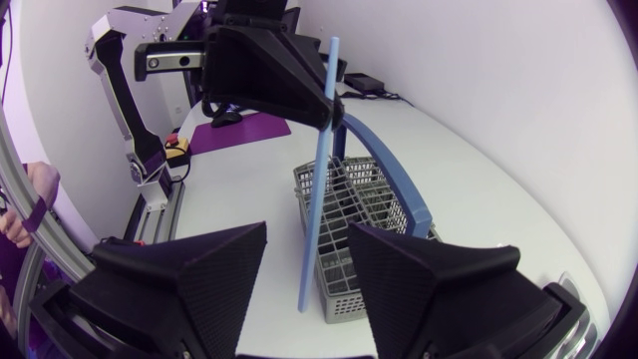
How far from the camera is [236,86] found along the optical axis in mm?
126

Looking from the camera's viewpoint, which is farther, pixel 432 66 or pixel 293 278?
pixel 432 66

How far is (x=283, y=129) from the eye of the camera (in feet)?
2.46

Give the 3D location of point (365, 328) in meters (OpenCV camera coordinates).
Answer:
(0.076, 0.220, 0.248)

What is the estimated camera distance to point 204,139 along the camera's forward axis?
2.400ft

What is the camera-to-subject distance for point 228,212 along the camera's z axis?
1.463ft

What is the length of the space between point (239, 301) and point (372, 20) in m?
1.28

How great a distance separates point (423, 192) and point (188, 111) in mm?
2890

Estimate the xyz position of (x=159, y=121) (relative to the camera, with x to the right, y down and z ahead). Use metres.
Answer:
(-1.716, -0.535, 2.128)

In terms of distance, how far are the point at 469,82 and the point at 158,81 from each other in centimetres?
292.4

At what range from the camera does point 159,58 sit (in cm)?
10.1

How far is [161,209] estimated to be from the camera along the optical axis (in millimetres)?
399

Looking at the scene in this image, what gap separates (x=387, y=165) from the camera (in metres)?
0.19

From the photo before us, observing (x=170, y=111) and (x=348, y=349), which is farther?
(x=170, y=111)

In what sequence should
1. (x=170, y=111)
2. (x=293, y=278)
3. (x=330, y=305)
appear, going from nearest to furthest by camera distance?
(x=330, y=305) < (x=293, y=278) < (x=170, y=111)

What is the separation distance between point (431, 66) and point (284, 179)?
0.70m

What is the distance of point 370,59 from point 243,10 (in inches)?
46.55

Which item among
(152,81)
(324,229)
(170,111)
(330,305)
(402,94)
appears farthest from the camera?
(170,111)

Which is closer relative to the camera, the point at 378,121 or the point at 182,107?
the point at 378,121

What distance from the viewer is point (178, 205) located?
45.1cm

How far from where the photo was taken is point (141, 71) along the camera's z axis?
0.10m

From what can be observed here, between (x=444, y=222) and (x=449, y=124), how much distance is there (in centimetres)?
49.7

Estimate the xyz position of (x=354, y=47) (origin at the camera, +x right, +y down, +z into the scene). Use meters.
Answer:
(0.278, -0.755, 1.256)
